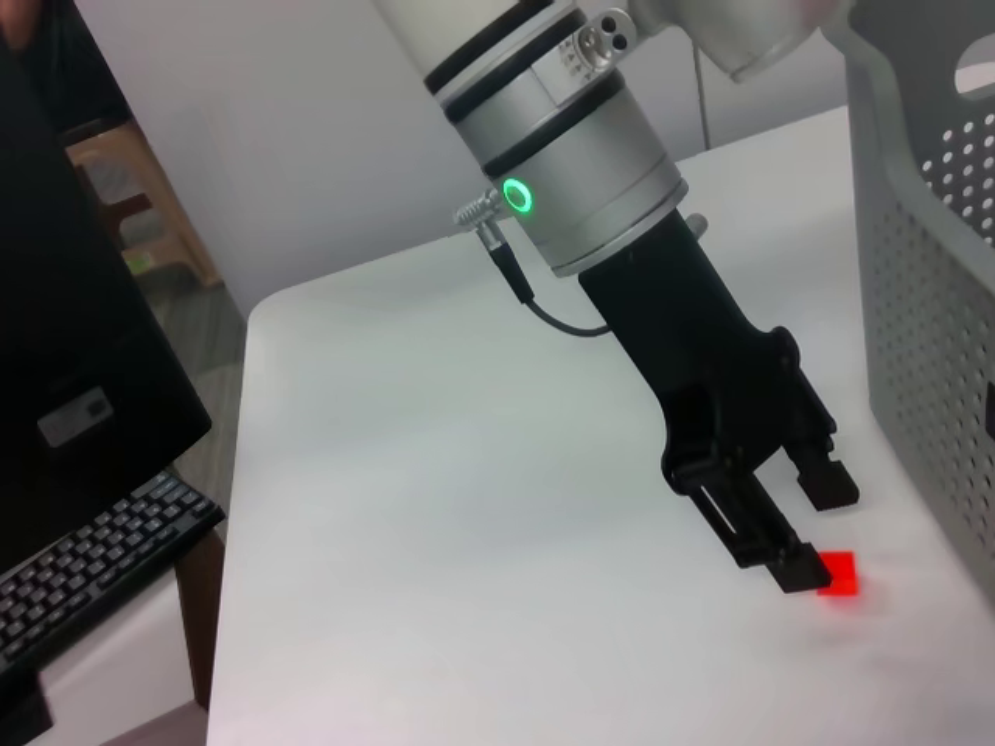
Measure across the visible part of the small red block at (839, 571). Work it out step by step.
Physical size: about 1.8 cm
Endpoints: (839, 550), (839, 597)
Size in the image = 597 - 550 = 47 px
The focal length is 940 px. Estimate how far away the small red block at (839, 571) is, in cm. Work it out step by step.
Depth = focal length * physical size / size in the image = 940 * 1.8 / 47 = 36.0 cm
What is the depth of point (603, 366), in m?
0.528
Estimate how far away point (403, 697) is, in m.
0.397
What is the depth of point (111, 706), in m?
0.701
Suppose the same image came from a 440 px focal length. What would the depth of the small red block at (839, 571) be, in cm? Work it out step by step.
Depth = focal length * physical size / size in the image = 440 * 1.8 / 47 = 16.9 cm
